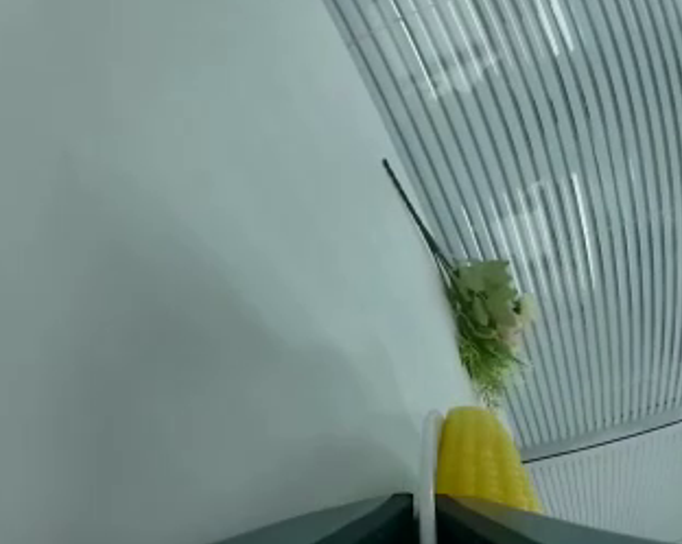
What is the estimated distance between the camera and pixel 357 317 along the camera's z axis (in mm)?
180

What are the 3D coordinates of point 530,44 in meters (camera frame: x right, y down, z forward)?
(0.218, -0.305, 0.350)

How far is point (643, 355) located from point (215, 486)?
0.729m

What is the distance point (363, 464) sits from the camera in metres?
0.131

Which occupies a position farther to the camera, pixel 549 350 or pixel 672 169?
pixel 549 350

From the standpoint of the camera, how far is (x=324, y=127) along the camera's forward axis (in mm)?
241

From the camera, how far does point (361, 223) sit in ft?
0.772

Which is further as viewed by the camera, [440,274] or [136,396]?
[440,274]

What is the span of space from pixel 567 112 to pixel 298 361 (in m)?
0.468

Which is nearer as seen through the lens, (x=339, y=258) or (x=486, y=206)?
(x=339, y=258)

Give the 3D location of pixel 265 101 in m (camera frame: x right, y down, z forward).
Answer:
(-0.042, -0.092, 0.178)

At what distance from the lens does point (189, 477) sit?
0.233ft

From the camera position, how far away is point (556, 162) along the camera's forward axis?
15.64 inches

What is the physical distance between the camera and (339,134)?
0.263 metres

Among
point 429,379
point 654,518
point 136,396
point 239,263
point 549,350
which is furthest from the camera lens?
point 654,518

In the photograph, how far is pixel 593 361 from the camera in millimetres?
496

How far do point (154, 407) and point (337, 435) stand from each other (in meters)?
0.077

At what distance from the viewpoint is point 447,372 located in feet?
0.939

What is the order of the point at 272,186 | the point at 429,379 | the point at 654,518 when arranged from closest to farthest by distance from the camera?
the point at 272,186, the point at 429,379, the point at 654,518

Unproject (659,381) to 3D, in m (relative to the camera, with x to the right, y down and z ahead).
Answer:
(0.660, 0.204, 0.461)

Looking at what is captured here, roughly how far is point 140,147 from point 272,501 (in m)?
0.114
